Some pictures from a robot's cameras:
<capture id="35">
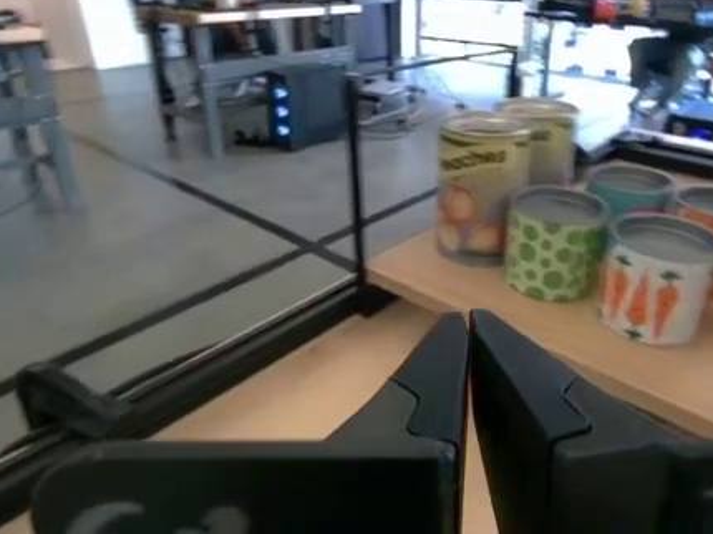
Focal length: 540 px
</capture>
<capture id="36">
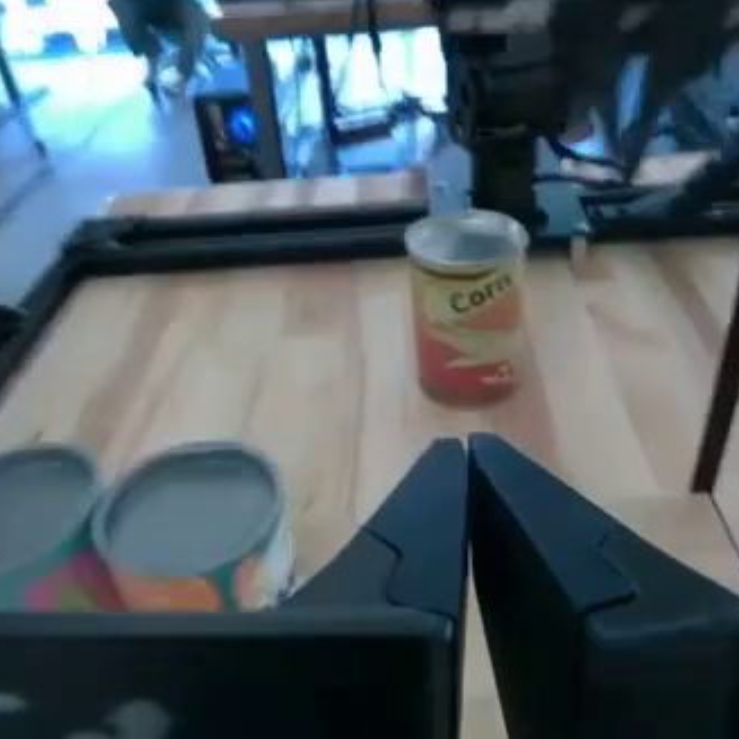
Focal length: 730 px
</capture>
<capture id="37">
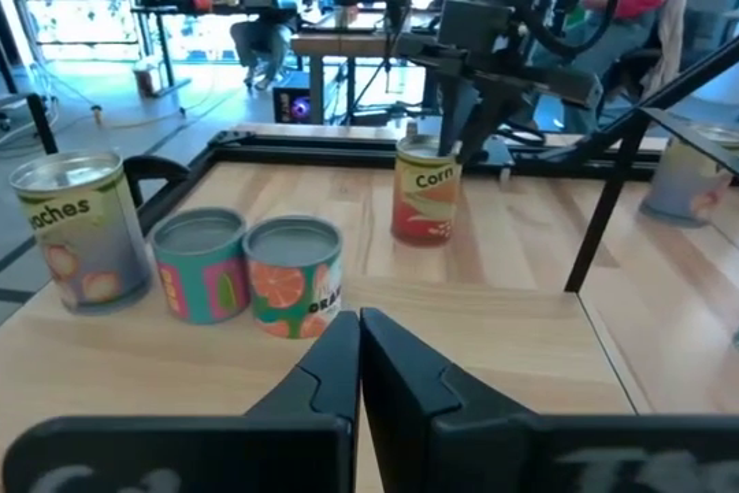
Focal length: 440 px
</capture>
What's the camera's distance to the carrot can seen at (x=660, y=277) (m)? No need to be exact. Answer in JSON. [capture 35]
{"estimate_m": 0.30}
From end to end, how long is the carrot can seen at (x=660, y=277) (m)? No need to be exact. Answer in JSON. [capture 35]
{"estimate_m": 0.08}
